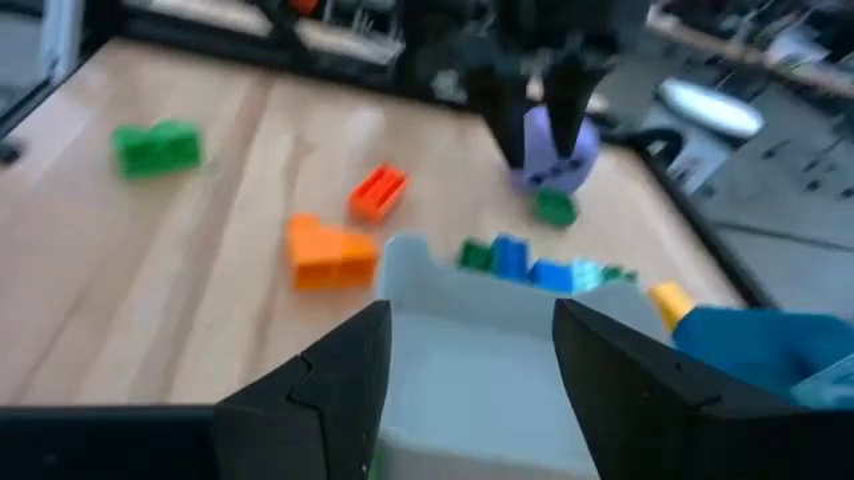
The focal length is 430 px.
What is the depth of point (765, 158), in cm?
345.8
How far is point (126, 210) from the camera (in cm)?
33.4
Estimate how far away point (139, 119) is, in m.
0.411
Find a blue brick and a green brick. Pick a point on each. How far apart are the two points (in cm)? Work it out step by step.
Blue brick: pixel (550, 274), depth ≈ 37.1 cm
Green brick: pixel (158, 151), depth ≈ 36.0 cm
Offset across the image ≈ 34.8 cm
Depth offset = 37.1 − 36.0 = 1.1 cm
Straight-line distance = √(offset across the image² + depth offset²) = √(34.8² + 1.1²) = 34.8 cm
